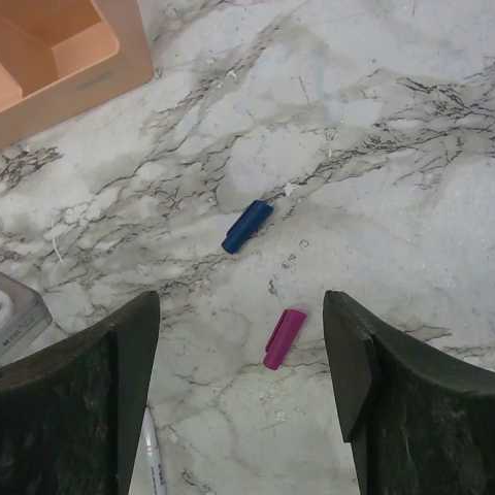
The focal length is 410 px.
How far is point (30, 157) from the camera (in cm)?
33.0
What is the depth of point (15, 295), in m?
0.21
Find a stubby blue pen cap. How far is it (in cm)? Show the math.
Position in the image: (259, 210)
Edges: (225, 250), (265, 203)
Apparent span = sqrt((265 - 225)^2 + (250 - 203)^2) = 62 px
Actual span ≈ 4.1 cm
Depth = focal length * actual span / apparent span = 410 * 4.1 / 62 = 27.1 cm
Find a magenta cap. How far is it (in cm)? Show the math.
Position in the image: (291, 322)
Edges: (267, 366), (297, 310)
Apparent span = sqrt((297 - 267)^2 + (366 - 310)^2) = 64 px
Actual span ≈ 4.1 cm
Depth = focal length * actual span / apparent span = 410 * 4.1 / 64 = 26.3 cm
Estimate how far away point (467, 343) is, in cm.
23.4
